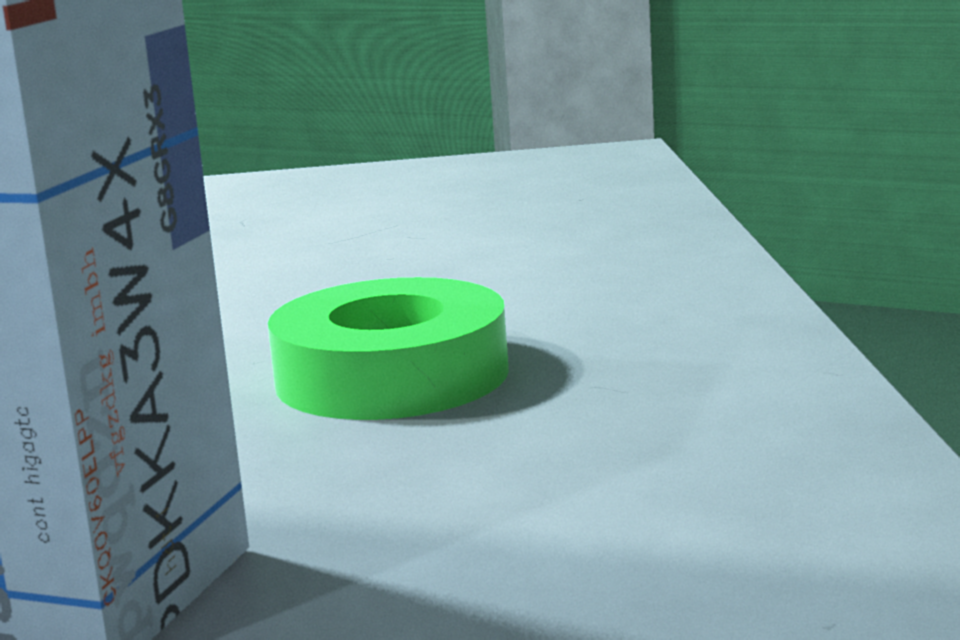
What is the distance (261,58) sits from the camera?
3429 millimetres

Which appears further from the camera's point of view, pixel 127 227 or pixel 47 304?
pixel 127 227

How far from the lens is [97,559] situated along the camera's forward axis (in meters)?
0.29

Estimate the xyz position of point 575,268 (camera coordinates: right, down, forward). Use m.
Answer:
(0.032, -0.017, 0.537)

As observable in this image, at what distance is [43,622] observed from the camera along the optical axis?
300mm

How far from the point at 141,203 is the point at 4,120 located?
0.126 feet

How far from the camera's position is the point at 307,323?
1.432 ft

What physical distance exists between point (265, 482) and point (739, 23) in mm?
2625

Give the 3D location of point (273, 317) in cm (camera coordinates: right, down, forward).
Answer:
(-5.7, -0.1, 44.4)

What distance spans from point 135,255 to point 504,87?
101.25 inches

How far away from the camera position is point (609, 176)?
2.169 ft

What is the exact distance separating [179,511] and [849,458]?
0.15 m

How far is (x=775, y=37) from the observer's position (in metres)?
2.87

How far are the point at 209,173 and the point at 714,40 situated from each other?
1245mm

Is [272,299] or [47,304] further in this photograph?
[272,299]

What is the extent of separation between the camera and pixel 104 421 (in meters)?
0.29

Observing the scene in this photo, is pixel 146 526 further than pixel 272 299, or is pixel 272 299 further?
pixel 272 299

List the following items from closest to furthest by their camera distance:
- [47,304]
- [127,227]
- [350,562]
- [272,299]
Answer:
[47,304] < [127,227] < [350,562] < [272,299]

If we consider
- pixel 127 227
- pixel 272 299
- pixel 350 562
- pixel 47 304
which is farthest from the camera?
pixel 272 299

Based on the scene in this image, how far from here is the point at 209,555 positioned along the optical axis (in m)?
0.33

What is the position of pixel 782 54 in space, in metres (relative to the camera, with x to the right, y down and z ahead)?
(0.541, -0.475, 2.870)

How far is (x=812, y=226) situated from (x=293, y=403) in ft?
8.55

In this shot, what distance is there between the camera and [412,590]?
32.5 cm
